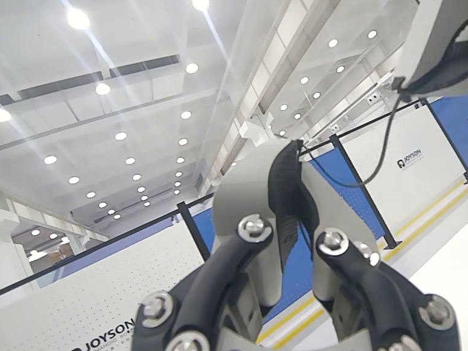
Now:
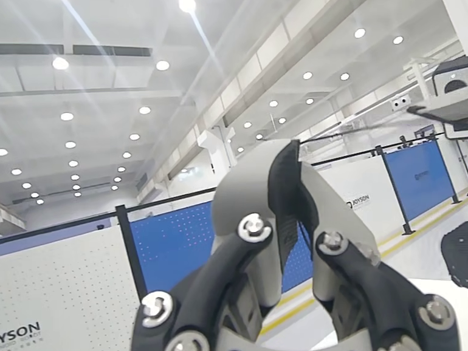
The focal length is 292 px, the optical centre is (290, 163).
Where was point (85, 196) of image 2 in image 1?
[153, 204]
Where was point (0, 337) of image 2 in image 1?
[102, 337]
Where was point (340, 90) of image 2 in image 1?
[370, 50]
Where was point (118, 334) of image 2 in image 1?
hidden
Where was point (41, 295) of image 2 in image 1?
[130, 294]
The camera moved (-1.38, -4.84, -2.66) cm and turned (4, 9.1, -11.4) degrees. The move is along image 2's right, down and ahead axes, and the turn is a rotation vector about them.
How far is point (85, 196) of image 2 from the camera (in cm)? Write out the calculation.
In image 1: (153, 204)
Lens distortion: too large to triangulate
Estimated depth ≈ 706.7 cm
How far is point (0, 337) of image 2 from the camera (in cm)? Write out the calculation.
In image 1: (102, 337)
Lens distortion: too large to triangulate
Estimated depth ≈ 137.9 cm
